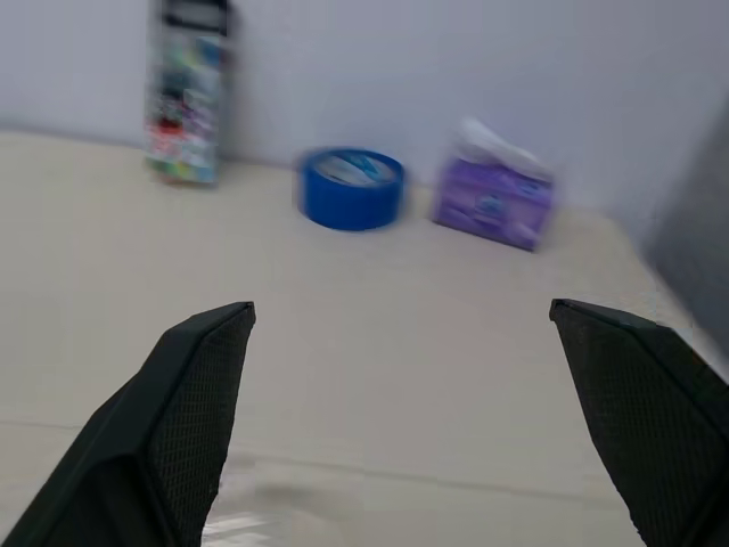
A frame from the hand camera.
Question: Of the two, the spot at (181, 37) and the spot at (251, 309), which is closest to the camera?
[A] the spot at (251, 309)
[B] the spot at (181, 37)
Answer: A

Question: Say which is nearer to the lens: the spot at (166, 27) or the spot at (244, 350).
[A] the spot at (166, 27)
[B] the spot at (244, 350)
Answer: B

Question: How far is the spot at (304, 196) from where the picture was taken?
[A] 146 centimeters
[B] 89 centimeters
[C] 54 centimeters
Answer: C

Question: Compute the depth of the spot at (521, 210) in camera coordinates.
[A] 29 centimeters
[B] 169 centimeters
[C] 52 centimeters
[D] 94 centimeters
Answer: C

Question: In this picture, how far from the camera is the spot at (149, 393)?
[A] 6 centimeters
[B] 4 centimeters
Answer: A

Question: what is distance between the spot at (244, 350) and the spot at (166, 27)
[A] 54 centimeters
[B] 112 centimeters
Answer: A

